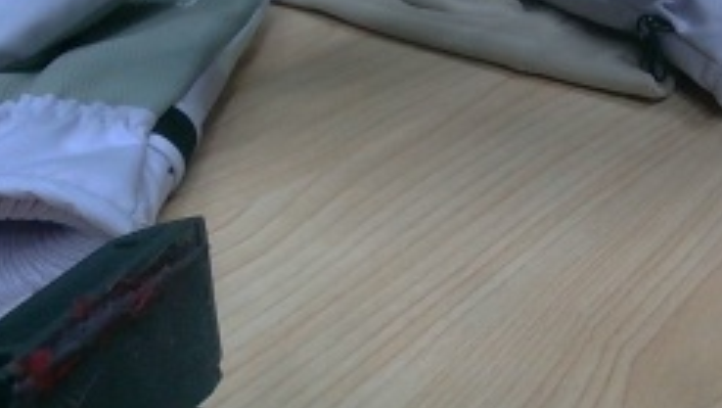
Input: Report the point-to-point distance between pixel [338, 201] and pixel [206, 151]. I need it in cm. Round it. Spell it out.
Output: Six centimetres
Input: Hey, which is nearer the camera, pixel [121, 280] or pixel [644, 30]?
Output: Pixel [121, 280]
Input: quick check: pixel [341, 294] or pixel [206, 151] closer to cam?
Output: Pixel [341, 294]
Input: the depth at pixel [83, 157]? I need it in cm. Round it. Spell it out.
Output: Eighteen centimetres
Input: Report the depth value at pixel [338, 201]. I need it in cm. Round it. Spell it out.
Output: Twenty-one centimetres
